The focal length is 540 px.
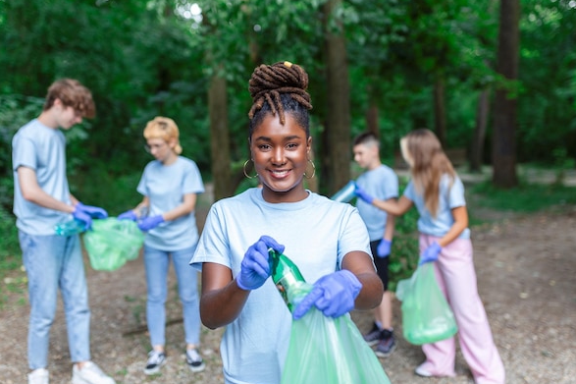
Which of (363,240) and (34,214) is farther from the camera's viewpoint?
(34,214)

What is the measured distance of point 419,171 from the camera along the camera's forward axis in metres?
3.61

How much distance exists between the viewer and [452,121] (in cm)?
2752

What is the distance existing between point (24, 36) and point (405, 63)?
6251 mm

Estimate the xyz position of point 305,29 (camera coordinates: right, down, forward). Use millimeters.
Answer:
(193, -1770, 5867)

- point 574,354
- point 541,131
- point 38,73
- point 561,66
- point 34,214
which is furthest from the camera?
point 541,131

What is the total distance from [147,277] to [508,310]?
3.29 m

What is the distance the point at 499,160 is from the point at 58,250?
39.3ft

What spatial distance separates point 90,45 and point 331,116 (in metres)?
4.95

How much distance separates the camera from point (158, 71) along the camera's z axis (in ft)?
35.5

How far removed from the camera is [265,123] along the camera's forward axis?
159cm

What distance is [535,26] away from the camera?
13.6m

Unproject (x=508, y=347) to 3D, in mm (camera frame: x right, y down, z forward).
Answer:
(1747, 1227, 4241)

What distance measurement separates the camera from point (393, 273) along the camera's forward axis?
5.46m

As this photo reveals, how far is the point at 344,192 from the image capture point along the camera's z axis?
153 inches

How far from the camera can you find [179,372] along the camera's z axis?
12.6 ft

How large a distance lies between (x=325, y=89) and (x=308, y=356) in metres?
7.68

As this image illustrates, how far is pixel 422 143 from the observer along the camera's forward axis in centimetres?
358

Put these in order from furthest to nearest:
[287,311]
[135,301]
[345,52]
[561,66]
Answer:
[561,66], [345,52], [135,301], [287,311]

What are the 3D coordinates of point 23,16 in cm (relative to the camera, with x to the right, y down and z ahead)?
(-435, -289, 883)

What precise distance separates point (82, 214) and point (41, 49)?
7.01 metres

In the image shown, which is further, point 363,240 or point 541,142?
point 541,142

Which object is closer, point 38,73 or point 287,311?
point 287,311
